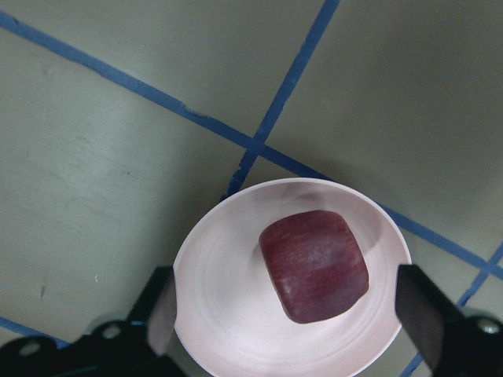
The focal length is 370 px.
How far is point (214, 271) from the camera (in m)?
0.309
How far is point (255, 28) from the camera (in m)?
0.263
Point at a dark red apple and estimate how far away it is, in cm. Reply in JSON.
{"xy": [311, 253], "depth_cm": 24.0}
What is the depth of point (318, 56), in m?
0.271
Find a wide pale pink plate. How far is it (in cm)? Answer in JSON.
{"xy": [233, 326], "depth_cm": 32.8}
